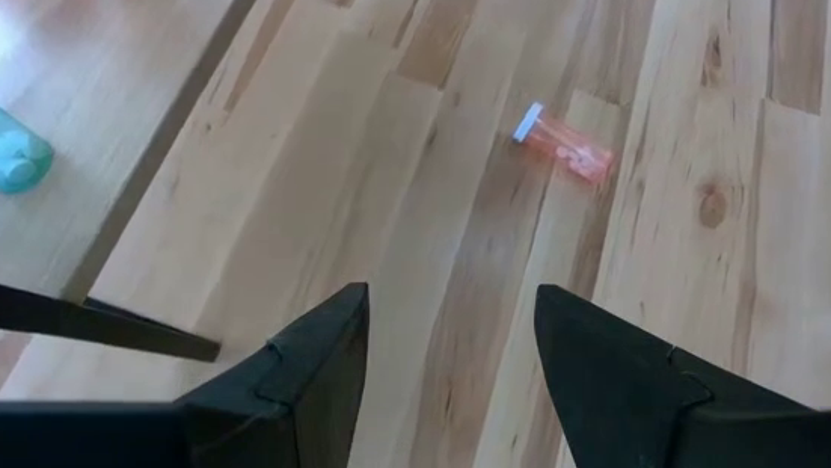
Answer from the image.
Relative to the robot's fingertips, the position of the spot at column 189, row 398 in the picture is lower.
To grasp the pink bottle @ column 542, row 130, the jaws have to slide right.
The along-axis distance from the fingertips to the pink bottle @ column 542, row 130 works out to 0.231 meters.
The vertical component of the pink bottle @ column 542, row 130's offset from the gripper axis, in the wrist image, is 0.002 meters up.
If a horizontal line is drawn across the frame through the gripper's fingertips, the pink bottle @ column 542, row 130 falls above it.
